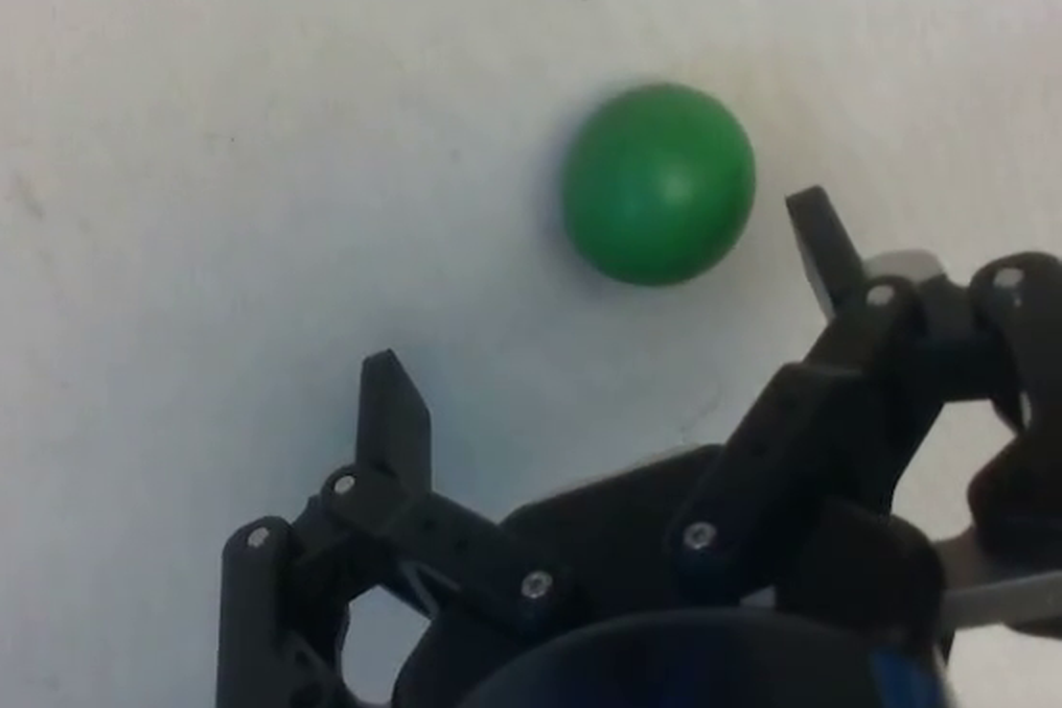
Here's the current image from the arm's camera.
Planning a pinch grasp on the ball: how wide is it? About 1.7 inches.
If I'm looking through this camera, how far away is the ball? About 10.1 inches.
